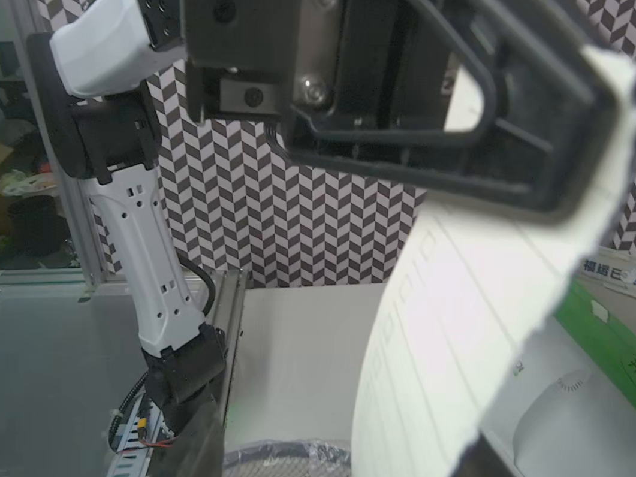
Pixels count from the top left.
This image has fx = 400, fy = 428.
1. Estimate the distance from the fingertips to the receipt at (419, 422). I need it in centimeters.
approx 3.3 centimeters
